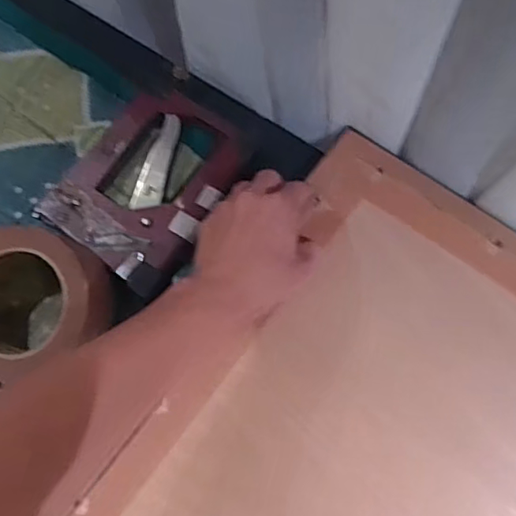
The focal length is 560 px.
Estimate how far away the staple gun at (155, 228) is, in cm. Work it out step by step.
Opposite edges: (217, 114), (102, 262)
Physical size ~ 16.0 cm
Size in the image = sqrt((217 - 102)**2 + (262 - 114)**2) = 187 px
Distance = focal length * physical size / size in the image = 560 * 16.0 / 187 = 47.9 cm
